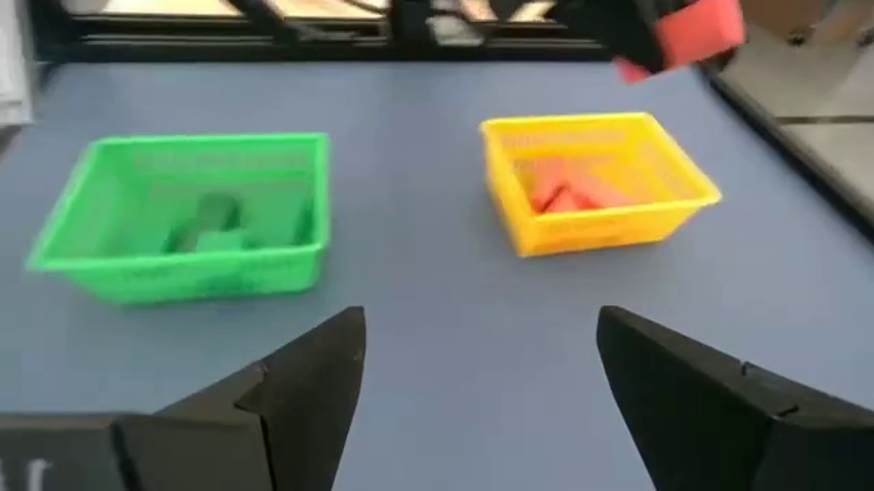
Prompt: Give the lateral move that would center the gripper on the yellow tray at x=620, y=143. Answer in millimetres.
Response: 148 mm right.

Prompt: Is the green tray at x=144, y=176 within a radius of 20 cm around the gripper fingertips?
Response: No.

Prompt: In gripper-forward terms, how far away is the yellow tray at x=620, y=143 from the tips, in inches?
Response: 11.7 in.

